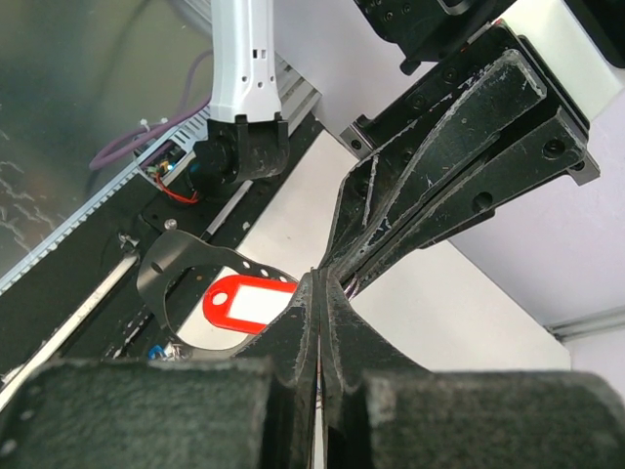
distance from camera to the spot at [59, 277] (cm):
42.3
the spot at [490, 261] distance from lens (cm):
87.3
farther one between the spot at [135, 272] and the spot at [8, 293]:
spot at [135, 272]
the spot at [85, 291] distance to camera (cm):
43.2
camera range to the spot at [623, 314] (cm):
81.4
distance camera to the spot at [183, 104] (cm):
59.2
straight-line distance the spot at [183, 104] to the spot at [623, 314] (cm):
89.8
